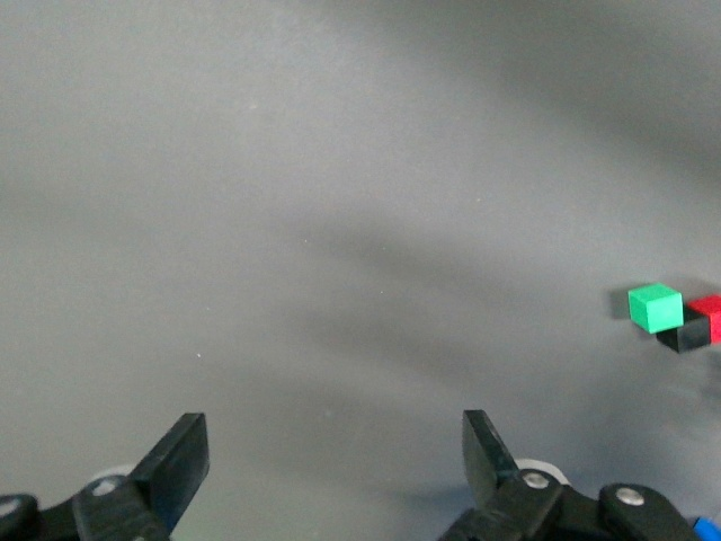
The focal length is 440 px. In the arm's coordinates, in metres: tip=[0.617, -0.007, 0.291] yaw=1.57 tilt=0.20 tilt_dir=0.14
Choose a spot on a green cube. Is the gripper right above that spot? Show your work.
Green cube: pixel (655, 304)
Spot straight below the gripper: (345, 255)
Error right in the image ≈ 0.313 m
Error up in the image ≈ -0.052 m
Image right, in the arm's axes = (cos(yaw), sin(yaw)) = (cos(1.57), sin(1.57)) = (0.001, 1.000)
Image up, in the arm's axes = (-sin(yaw), cos(yaw)) = (-1.000, 0.001)
Move = error right * image right + error up * image up = 0.313 * (0.001, 1.000) + (-0.052) * (-1.000, 0.001) = (0.052, 0.313) m
Goal = tip + move = (0.617, -0.007) + (0.052, 0.313) = (0.669, 0.306) m
Distance to move = sqrt(0.052^2 + 0.313^2) = 0.317 m
Lined up (within 0.02 m)? 0.317 >= 0.02, so no
